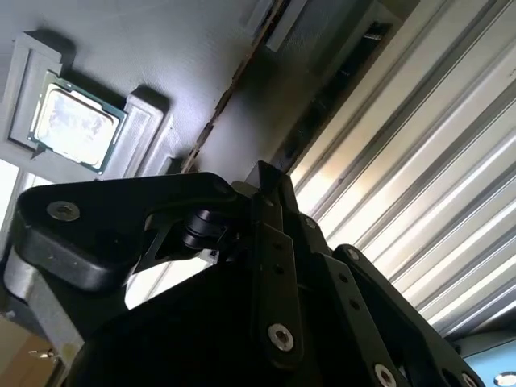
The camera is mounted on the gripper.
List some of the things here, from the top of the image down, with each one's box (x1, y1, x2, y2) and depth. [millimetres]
- ribbed metal panel: [292, 0, 516, 335]; 184 mm
- gray plastic holder: [0, 31, 171, 183]; 152 mm

